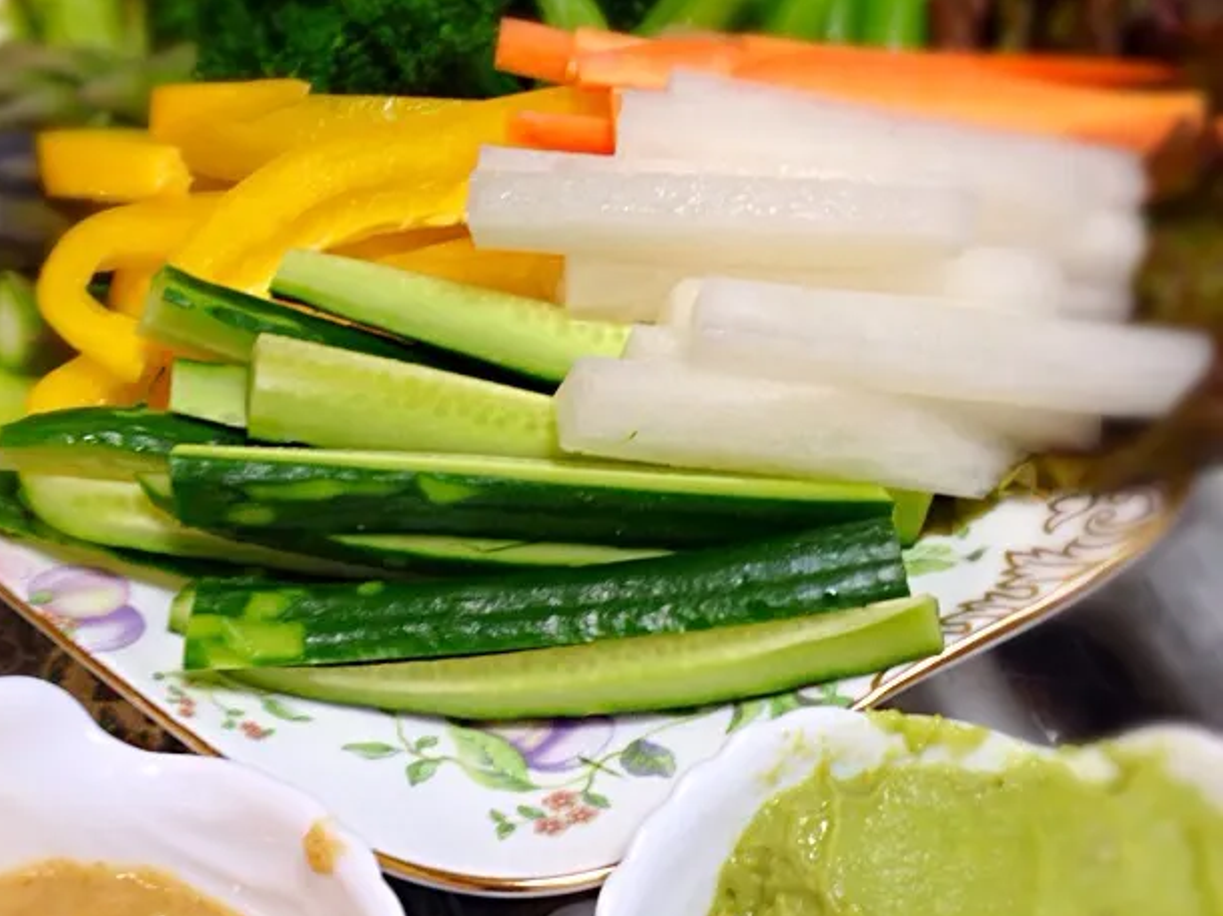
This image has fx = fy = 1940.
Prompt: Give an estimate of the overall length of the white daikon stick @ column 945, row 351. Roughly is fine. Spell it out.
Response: eight centimetres

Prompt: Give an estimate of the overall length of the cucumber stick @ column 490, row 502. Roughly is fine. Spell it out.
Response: eleven centimetres

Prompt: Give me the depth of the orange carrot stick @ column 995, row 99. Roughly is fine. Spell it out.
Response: thirty-two centimetres

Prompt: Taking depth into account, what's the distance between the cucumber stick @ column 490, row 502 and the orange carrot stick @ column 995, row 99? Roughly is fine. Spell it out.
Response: eleven centimetres

